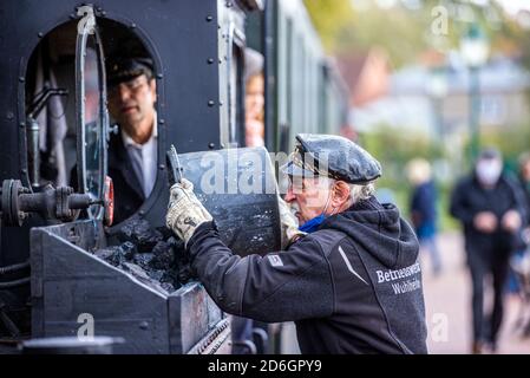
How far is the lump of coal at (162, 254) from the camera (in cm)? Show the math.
Endpoints: (162, 240), (162, 269)
Physical size ≈ 10.3 cm
Size in the image = 269 - 240 = 29 px
Focal length ≈ 1000 px
Distance = focal length · physical size / size in the image = 1000 · 10.3 / 29 = 355.2 cm
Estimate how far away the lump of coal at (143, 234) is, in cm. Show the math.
Endpoints: (120, 223), (157, 244)
Physical size ≈ 16.2 cm
Size in the image = √((157 - 120)² + (244 - 223)²) = 43 px
Distance = focal length · physical size / size in the image = 1000 · 16.2 / 43 = 376.7 cm
